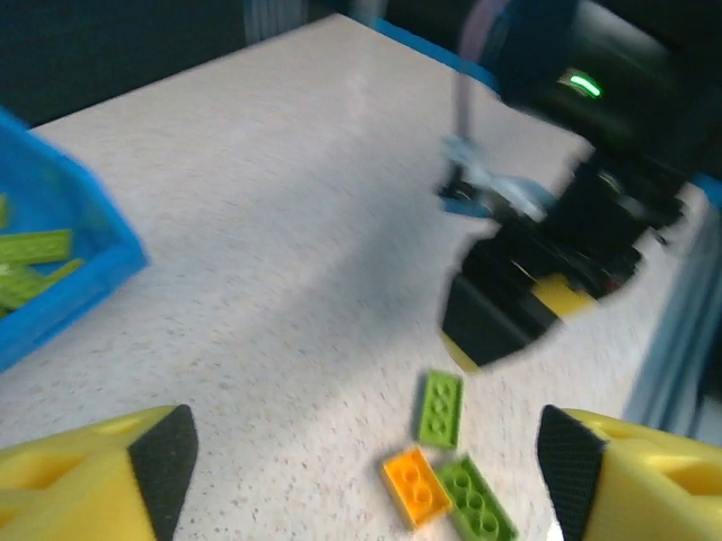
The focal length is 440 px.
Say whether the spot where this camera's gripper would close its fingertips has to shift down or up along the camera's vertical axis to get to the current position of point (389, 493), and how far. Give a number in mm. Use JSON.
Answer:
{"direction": "down", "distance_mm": 130}

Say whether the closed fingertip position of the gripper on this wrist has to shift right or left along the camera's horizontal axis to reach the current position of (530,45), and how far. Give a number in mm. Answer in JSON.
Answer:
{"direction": "right", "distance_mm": 70}

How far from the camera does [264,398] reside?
36.2cm

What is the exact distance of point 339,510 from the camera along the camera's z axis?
0.318 m

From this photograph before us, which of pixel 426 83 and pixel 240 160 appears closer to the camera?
pixel 240 160

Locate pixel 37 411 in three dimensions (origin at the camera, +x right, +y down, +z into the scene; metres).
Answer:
(-0.247, 0.109, 0.332)

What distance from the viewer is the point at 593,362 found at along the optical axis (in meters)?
0.424

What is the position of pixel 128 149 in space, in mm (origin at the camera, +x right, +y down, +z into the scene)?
(-283, -147, 529)

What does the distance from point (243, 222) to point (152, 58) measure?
317 mm

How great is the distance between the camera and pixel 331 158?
0.567 metres

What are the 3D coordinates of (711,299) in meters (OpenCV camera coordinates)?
(0.403, 0.034, 0.500)

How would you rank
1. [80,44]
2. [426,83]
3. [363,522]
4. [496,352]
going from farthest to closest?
[426,83]
[80,44]
[363,522]
[496,352]

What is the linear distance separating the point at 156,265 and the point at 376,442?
0.881 feet

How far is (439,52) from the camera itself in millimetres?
825

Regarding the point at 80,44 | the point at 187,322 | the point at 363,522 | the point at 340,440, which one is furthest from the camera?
the point at 80,44

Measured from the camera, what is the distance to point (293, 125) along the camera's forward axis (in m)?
0.603

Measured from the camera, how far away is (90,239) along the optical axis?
41.5 centimetres

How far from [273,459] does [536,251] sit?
0.798 feet

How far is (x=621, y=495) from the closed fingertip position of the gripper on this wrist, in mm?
47

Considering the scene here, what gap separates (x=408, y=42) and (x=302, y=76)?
0.911 ft

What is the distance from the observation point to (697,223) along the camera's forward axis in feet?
1.903

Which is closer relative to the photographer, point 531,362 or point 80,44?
point 531,362

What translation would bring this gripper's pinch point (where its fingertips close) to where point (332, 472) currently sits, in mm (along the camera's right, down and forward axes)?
(-23, 120, 240)

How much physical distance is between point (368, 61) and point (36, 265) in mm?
578

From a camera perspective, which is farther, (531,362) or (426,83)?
(426,83)

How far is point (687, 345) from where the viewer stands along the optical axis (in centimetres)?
45.6

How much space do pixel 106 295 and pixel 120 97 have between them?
35.4 centimetres
